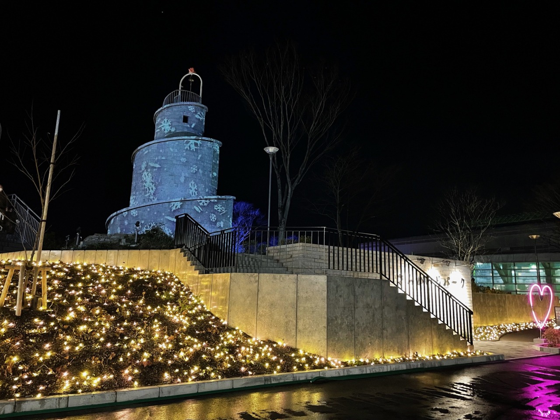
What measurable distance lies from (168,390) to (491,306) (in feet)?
63.6

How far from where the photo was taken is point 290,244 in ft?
41.8

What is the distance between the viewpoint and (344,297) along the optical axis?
8.91 m

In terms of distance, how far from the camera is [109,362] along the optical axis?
6621 mm

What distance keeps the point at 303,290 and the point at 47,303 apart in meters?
5.34

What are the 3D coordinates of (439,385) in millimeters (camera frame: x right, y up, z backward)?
(3020, -3327, -7477)

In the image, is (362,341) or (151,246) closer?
(362,341)

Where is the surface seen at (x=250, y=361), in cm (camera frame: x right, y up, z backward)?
(-59, -298, -777)

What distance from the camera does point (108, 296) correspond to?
30.0 feet

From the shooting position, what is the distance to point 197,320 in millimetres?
9234

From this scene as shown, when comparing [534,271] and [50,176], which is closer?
[50,176]

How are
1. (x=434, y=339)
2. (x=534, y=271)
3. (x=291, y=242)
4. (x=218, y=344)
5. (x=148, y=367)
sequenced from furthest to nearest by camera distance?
1. (x=534, y=271)
2. (x=291, y=242)
3. (x=434, y=339)
4. (x=218, y=344)
5. (x=148, y=367)

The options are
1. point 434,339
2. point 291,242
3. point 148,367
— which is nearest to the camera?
point 148,367

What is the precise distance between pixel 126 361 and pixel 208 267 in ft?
15.6

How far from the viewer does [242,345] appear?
27.7 feet

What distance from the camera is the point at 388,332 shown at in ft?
31.3

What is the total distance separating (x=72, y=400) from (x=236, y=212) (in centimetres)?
3908

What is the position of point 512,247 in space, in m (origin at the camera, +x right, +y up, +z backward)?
(22.68, -3.69, -38.41)

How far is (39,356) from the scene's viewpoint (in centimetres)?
629

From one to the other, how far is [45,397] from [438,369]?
8034 mm

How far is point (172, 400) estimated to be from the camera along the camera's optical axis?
19.7 feet

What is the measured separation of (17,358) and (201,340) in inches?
127

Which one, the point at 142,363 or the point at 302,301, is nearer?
the point at 142,363
